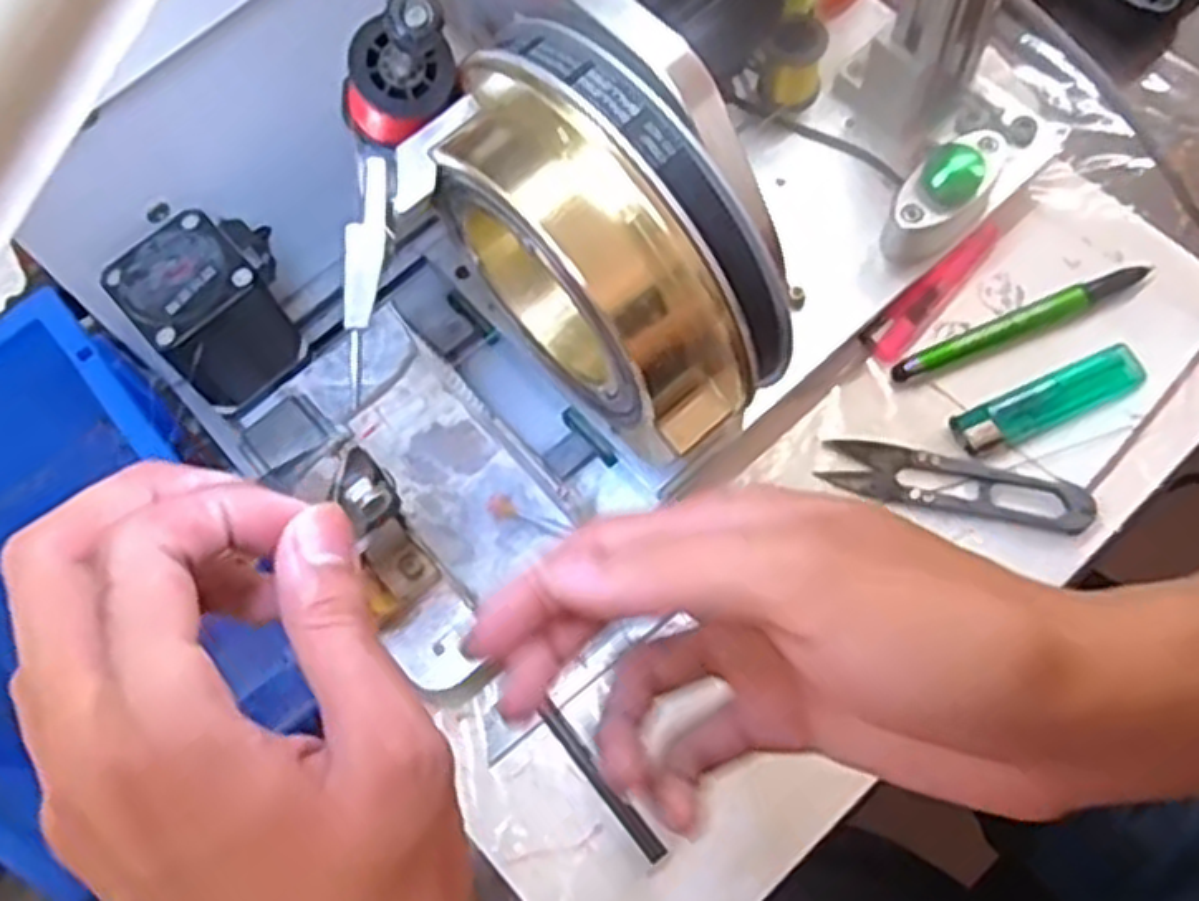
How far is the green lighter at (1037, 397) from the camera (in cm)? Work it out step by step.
Opposite edges: (958, 443), (1139, 360)
Real size across the line of sight ~ 8.0 cm
Apparent size = sqrt((1139 - 958)**2 + (443 - 360)**2) = 199 px
Focal length ~ 1070 px
Distance from the camera = focal length * real size / apparent size = 1070 * 8.0 / 199 = 43.0 cm
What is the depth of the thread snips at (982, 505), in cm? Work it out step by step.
Opposite edges: (815, 472), (1090, 526)
Real size across the line of sight ~ 11.1 cm
Apparent size = sqrt((1090 - 815)**2 + (526 - 472)**2) = 280 px
Distance from the camera = focal length * real size / apparent size = 1070 * 11.1 / 280 = 42.4 cm
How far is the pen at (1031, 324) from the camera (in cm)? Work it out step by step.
Opposite edges: (892, 380), (1150, 269)
Real size across the line of sight ~ 11.7 cm
Apparent size = sqrt((1150 - 892)**2 + (380 - 269)**2) = 281 px
Distance from the camera = focal length * real size / apparent size = 1070 * 11.7 / 281 = 44.6 cm
